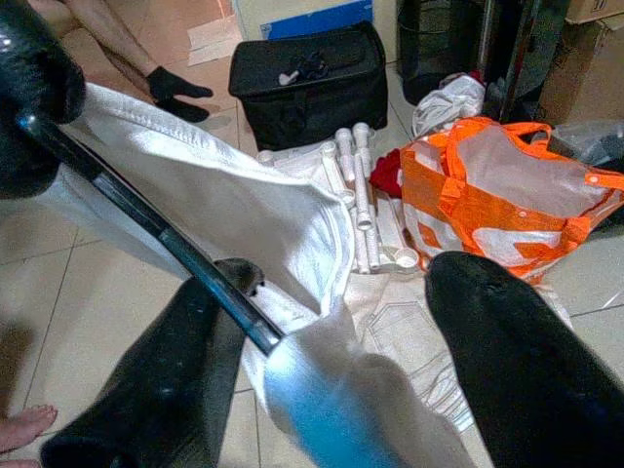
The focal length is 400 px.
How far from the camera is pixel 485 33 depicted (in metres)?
1.020

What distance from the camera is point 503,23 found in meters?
0.832

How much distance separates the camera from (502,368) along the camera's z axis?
0.069m

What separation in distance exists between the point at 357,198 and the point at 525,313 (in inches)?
37.87

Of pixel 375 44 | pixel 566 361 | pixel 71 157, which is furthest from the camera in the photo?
pixel 375 44

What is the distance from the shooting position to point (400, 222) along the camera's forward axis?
1.005 meters

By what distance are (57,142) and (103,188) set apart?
0.013m

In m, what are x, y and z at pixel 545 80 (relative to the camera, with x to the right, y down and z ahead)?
(0.507, -0.323, 0.839)

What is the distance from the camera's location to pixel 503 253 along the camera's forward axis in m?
0.736

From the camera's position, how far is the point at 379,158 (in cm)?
114.4

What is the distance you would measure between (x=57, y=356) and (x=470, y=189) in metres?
1.052

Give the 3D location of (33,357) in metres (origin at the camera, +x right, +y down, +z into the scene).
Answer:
(-0.712, 0.327, 1.011)

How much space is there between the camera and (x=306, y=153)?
1255 mm

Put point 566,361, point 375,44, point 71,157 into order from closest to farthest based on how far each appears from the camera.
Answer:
point 566,361 < point 71,157 < point 375,44

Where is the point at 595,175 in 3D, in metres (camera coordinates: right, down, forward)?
(0.453, -0.087, 0.619)

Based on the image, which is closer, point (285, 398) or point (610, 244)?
point (285, 398)

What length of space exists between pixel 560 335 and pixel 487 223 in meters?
0.703

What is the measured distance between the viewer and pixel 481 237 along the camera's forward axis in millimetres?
737

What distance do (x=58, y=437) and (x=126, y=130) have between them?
9.1 centimetres

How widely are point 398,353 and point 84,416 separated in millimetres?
811

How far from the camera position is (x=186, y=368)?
64 millimetres

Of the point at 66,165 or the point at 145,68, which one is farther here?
the point at 145,68

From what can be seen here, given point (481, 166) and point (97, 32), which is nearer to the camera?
point (481, 166)
